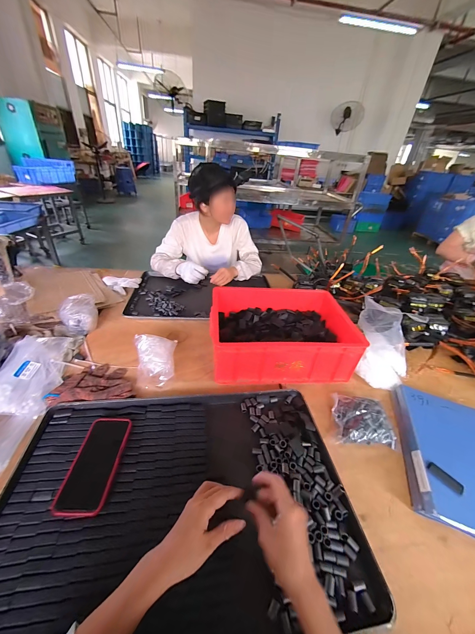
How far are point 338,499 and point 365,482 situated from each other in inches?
3.57

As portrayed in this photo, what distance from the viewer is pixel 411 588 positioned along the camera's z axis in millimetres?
373

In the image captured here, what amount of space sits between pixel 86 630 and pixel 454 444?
0.73m

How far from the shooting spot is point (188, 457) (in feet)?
1.60

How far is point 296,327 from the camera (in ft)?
2.53

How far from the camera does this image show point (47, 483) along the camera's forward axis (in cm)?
42.8

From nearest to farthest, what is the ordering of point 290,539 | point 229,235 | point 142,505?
point 290,539 → point 142,505 → point 229,235

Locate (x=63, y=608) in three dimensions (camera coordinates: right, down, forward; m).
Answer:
(-0.229, 0.384, 0.321)

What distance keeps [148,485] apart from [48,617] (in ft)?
0.56

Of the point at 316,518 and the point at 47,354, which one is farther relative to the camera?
the point at 47,354

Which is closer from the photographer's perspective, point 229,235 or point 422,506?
point 422,506

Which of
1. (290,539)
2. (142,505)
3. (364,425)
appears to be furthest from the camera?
(364,425)

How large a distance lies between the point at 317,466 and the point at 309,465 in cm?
1.6

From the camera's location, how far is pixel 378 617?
0.34 metres

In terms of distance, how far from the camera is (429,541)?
16.73 inches

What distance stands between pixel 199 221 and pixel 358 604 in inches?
49.68

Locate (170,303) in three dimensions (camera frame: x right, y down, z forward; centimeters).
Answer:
(-25.9, -5.2, 94.1)

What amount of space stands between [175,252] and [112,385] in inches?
30.28

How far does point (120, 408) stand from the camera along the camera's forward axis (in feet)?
1.84

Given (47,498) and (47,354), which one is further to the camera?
(47,354)

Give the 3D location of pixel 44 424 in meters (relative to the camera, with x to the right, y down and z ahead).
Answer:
(-0.405, 0.226, 0.513)

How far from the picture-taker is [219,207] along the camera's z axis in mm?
1084

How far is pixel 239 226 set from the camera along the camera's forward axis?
4.004 ft
